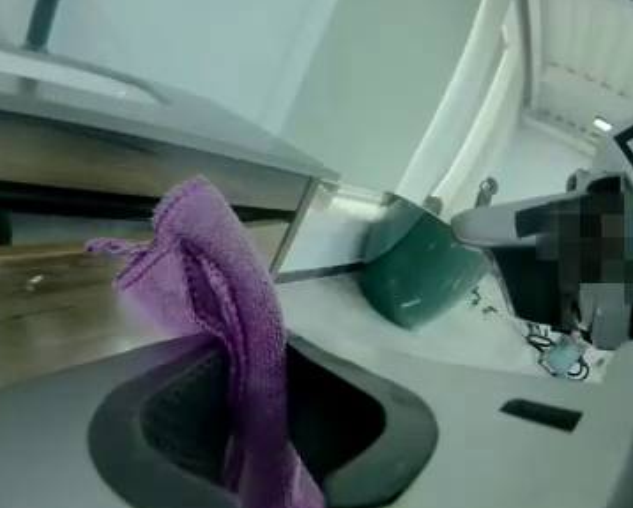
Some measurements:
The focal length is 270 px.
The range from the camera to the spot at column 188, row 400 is 7.0cm.
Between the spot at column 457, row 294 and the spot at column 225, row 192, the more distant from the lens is the spot at column 457, row 294.
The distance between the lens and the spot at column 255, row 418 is 9.3cm.
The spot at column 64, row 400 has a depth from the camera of 4.3cm.
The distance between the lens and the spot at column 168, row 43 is 42.6cm.
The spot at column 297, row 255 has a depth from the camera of 142.4cm.
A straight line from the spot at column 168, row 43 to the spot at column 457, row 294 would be 169.9cm long.
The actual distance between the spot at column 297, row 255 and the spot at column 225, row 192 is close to 116.9cm.
